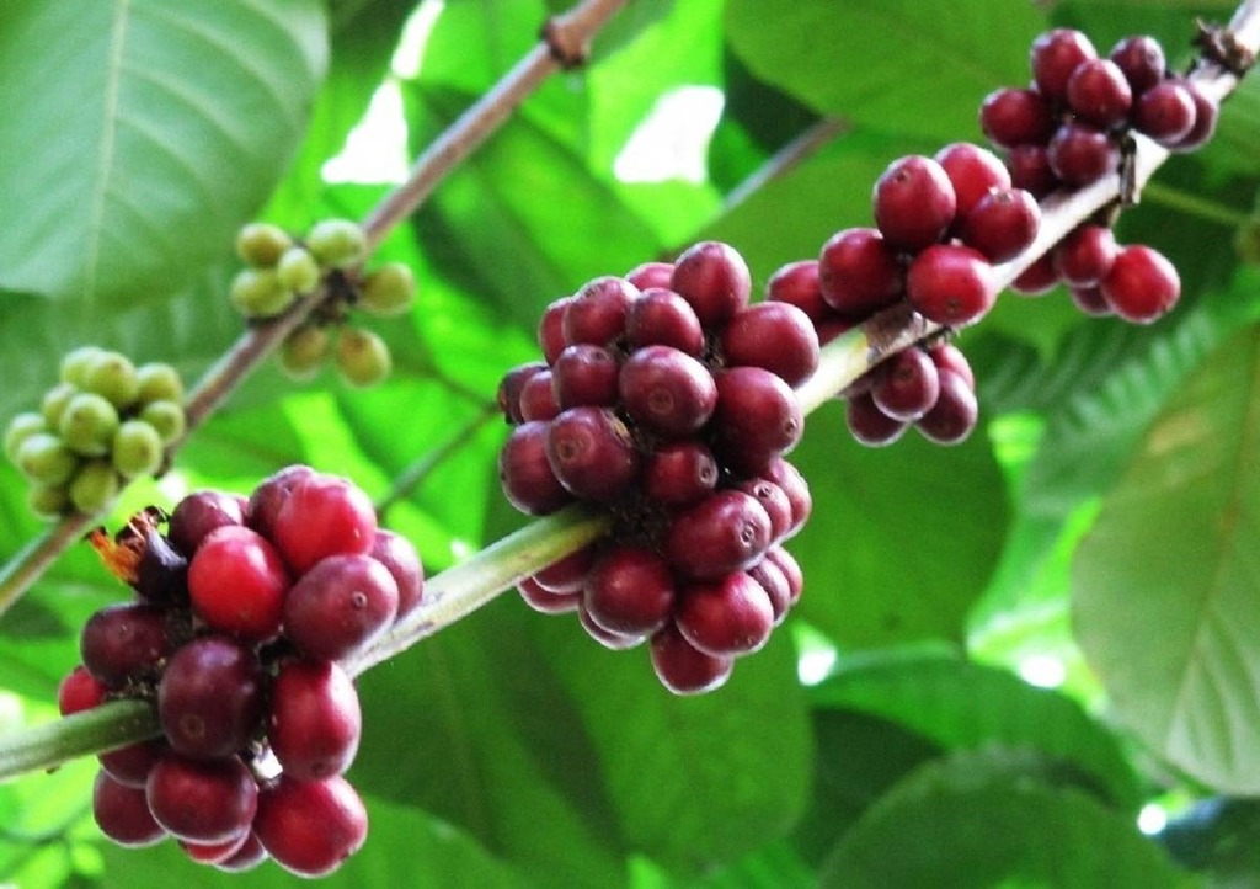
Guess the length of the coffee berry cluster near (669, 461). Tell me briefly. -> 5.2 cm end to end.
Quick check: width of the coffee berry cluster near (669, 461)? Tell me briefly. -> Best guess: 3.5 cm.
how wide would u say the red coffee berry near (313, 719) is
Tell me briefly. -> The red coffee berry near (313, 719): about 1.3 cm.
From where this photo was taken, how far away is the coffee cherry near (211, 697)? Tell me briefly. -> The camera is 22.9 cm from the coffee cherry near (211, 697).
